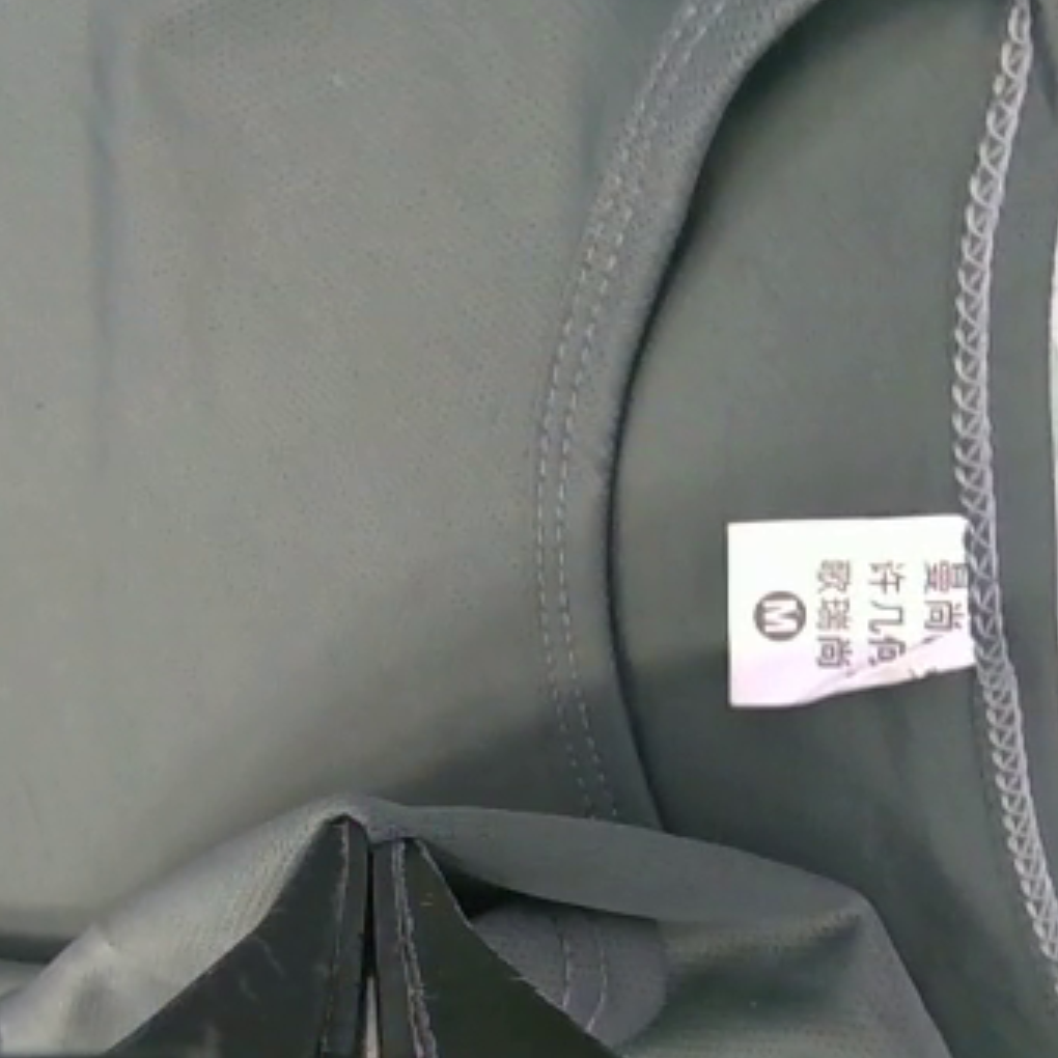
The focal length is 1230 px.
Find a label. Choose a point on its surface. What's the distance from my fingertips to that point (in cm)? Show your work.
Where the fingertips would meet: pixel (371, 857), depth ≈ 14.9 cm
Label: pixel (844, 605), depth ≈ 16.6 cm
Forward = object depth − fingertip depth = 16.6 − 14.9 = 1.7 cm
Right of the fingertips ≈ 6.4 cm
Down from the fingertips ≈ -3.2 cm
Straight-line distance = √(forward² + right² + down²) = √(1.7² + 6.4² + (-3.2)²) = 7.4 cm
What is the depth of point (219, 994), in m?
0.092
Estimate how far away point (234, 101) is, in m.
0.181
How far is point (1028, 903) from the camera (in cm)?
16.8
